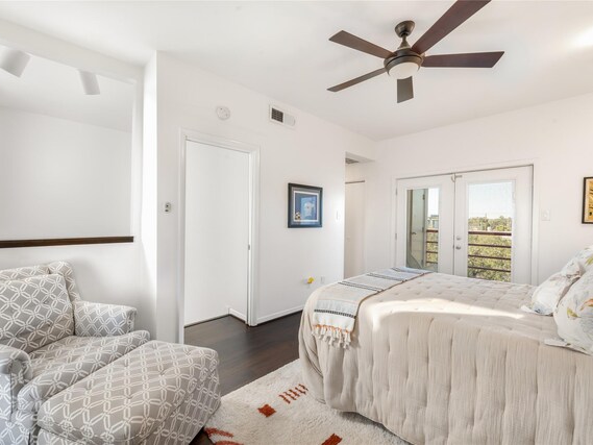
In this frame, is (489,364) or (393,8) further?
(393,8)

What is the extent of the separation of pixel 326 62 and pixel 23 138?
275cm

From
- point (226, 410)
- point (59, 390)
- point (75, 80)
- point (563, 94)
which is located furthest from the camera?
point (563, 94)

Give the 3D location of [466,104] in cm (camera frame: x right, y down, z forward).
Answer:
(210, -146, 343)

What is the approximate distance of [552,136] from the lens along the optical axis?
3.37m

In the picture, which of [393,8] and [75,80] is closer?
[393,8]

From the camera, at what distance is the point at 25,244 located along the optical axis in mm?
1882

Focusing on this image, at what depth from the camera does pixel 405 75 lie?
6.85 feet

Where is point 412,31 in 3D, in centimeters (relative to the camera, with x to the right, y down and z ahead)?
(86, -143, 204)

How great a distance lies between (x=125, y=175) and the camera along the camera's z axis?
2.60m

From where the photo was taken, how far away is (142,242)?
2525mm

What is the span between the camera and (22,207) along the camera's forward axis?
86.1 inches

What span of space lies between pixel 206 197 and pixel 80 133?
56.3 inches

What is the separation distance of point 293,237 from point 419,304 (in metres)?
2.05

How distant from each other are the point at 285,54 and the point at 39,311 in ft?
8.72

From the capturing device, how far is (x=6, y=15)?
1.83m

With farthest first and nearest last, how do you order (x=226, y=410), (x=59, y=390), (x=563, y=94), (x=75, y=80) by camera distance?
(x=563, y=94) → (x=75, y=80) → (x=226, y=410) → (x=59, y=390)

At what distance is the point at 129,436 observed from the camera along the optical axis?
3.34 feet

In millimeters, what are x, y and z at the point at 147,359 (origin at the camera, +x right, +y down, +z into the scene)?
(-846, 771, 1467)

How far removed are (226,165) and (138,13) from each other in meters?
1.81

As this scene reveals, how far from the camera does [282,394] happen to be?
1902mm

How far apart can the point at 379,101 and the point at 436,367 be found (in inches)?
115
